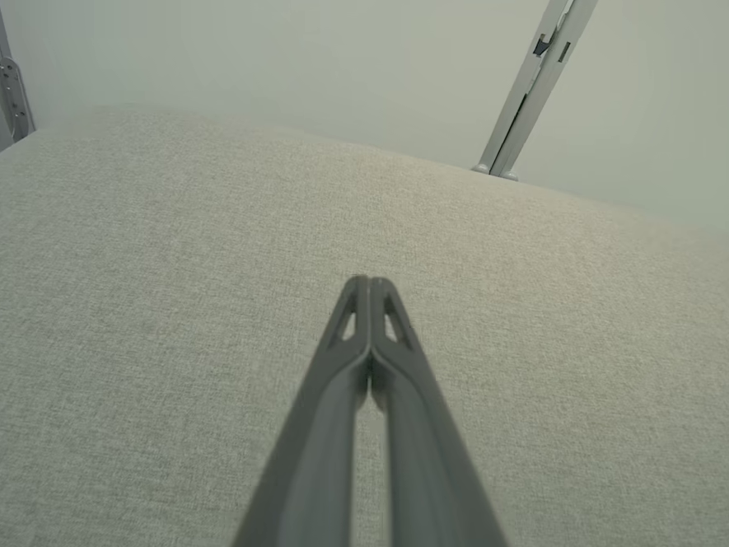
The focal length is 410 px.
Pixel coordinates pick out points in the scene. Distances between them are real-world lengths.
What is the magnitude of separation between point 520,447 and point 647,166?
0.87 meters

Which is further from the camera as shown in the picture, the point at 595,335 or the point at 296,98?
the point at 296,98

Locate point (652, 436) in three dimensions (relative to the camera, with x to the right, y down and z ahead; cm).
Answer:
(18.7, 10.5, 25.7)

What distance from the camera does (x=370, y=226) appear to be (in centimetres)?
34.6

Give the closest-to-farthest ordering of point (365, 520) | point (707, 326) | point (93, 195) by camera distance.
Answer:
point (365, 520)
point (93, 195)
point (707, 326)

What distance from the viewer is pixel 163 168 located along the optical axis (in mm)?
352

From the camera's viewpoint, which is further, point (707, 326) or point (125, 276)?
point (707, 326)

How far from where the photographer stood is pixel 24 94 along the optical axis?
2.602ft

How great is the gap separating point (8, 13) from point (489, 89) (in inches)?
36.60

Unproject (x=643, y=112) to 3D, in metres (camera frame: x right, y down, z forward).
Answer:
(0.553, -0.319, 0.781)

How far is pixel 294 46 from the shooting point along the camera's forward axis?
733 mm

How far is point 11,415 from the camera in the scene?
18.3cm

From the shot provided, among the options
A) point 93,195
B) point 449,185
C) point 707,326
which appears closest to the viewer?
point 93,195

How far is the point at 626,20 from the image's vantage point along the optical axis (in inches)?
26.85

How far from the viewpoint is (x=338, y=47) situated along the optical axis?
2.402ft

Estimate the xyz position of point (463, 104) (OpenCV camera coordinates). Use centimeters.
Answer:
(19.7, -33.7, 79.2)

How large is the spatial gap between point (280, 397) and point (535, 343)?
0.600 ft

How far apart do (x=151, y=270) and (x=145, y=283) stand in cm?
1.2

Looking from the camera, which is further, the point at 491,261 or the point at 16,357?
the point at 491,261

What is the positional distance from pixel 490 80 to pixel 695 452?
0.70m

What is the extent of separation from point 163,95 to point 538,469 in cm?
89.9

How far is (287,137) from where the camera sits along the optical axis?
46.0cm

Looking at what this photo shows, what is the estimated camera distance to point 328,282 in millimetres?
286
